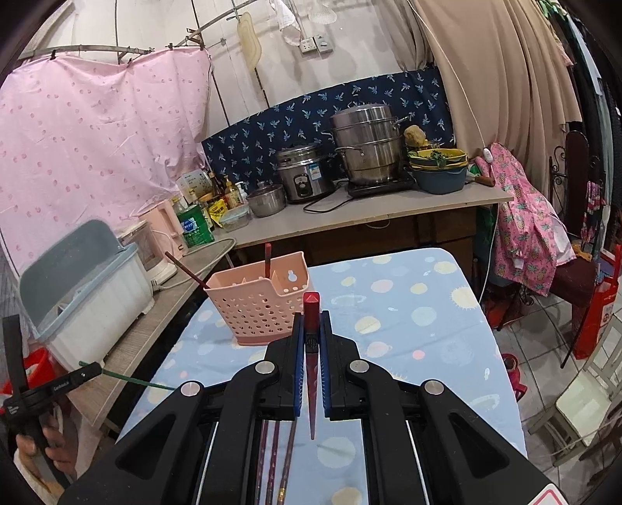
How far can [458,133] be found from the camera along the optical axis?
2.953 feet

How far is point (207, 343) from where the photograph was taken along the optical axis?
0.49 metres

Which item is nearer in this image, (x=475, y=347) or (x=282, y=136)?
(x=475, y=347)

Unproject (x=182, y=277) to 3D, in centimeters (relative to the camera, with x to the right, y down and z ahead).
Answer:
(-42.4, 5.5, 70.6)

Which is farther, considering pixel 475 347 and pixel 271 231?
pixel 271 231

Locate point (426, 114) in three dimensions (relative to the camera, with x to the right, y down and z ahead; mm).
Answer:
(572, -738, 944)

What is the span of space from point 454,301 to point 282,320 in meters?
0.32

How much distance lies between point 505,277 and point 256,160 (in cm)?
143.1

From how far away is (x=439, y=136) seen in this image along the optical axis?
3.140 ft

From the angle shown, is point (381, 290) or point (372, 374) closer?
point (372, 374)

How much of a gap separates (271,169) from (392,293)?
113.8 cm

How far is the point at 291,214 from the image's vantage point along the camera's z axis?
3.360 ft

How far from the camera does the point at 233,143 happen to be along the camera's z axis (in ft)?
4.15

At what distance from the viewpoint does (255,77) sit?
1.11 m

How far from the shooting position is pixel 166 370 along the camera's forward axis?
43.9 centimetres

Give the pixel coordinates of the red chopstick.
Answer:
(311,349)

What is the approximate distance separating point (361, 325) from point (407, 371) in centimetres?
13.1

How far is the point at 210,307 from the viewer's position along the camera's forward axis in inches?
24.53
